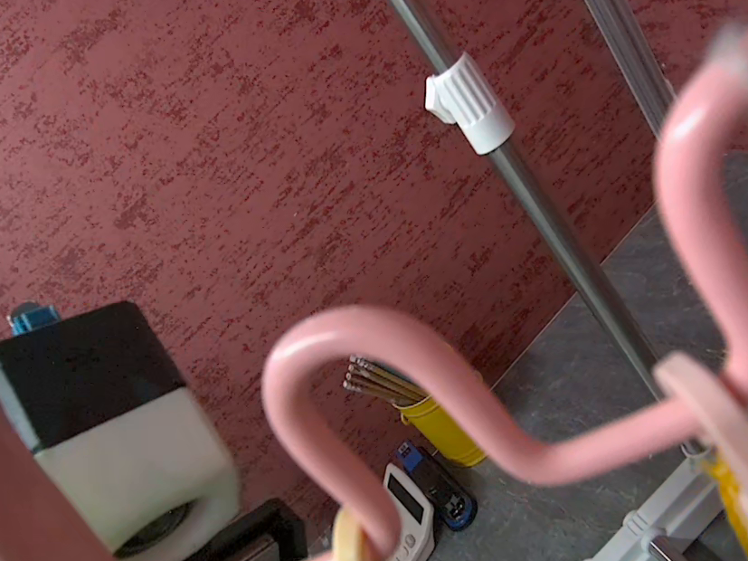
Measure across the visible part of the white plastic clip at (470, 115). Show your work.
True size ≈ 5.1 cm
Edges: (443, 72), (492, 150)
Size in the image = √((492 - 443)² + (150 - 72)²) = 92 px
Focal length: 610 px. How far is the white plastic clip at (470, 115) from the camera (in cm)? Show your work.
Distance = focal length · true size / size in the image = 610 · 5.1 / 92 = 33.8 cm
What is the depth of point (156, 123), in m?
0.655
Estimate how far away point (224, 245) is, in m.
0.710
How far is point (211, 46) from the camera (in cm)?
66.0
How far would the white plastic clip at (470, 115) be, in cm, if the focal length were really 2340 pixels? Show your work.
Distance = focal length · true size / size in the image = 2340 · 5.1 / 92 = 129.7 cm
